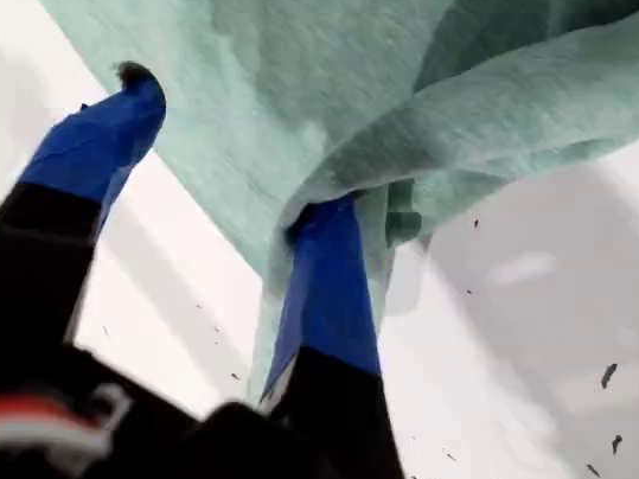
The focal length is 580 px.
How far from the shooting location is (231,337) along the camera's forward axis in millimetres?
286

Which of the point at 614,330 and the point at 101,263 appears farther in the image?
the point at 101,263

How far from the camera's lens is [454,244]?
20.1 centimetres

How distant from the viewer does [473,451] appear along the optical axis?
0.25 m

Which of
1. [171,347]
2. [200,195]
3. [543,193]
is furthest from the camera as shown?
[171,347]

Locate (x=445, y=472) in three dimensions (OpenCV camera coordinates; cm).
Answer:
(5.7, 10.5, 26.9)

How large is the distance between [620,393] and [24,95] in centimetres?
26.4

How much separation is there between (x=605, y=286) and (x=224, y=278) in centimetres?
15.4

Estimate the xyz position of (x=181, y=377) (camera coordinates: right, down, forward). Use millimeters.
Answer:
(-77, 77, 325)

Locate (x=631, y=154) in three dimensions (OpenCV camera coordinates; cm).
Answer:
(8.5, -2.3, 16.1)

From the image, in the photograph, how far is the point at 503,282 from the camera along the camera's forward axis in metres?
0.20

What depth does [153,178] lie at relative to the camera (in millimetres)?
248

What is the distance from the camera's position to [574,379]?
8.27 inches

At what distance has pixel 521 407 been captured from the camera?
0.23 meters

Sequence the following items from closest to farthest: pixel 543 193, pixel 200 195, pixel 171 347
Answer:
pixel 543 193 < pixel 200 195 < pixel 171 347

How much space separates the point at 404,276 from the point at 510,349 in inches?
1.79

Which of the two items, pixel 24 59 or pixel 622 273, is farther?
pixel 24 59

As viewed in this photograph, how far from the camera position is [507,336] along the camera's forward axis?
213mm

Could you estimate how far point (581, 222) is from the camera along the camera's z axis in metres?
0.18

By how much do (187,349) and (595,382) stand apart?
0.19m

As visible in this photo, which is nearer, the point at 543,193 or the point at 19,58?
the point at 543,193

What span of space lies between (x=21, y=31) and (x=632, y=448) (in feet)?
0.92

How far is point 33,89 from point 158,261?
0.306 ft
